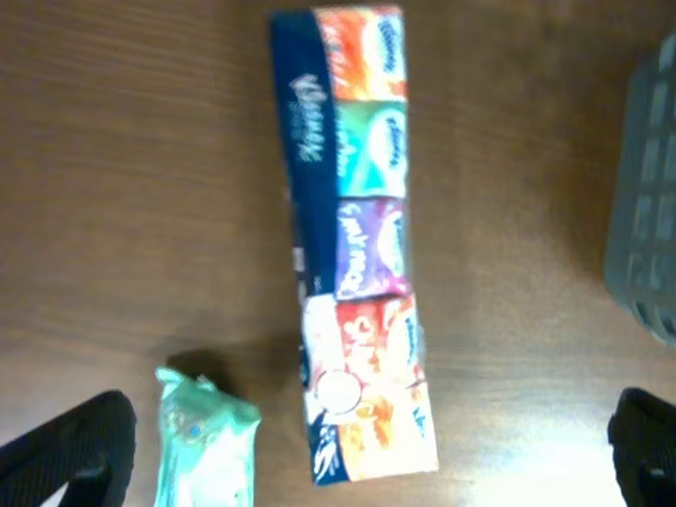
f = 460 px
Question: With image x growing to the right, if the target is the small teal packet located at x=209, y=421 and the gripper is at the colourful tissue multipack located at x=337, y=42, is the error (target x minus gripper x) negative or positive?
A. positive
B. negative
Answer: B. negative

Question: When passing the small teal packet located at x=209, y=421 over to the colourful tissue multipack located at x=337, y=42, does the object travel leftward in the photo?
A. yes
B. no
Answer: B. no

